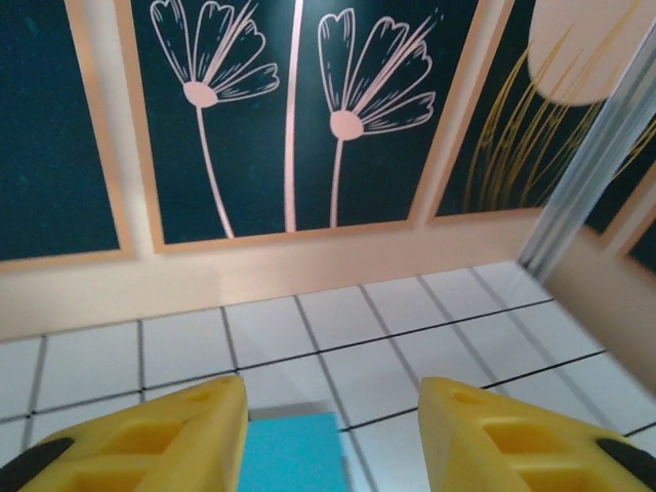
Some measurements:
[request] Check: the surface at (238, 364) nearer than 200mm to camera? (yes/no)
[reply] No.
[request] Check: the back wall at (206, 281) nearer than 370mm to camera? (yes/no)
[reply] No.
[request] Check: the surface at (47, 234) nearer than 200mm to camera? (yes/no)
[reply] No.
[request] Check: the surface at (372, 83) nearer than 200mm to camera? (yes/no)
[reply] No.
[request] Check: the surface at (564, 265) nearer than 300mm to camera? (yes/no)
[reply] No.
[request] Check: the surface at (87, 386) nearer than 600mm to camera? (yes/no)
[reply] Yes.
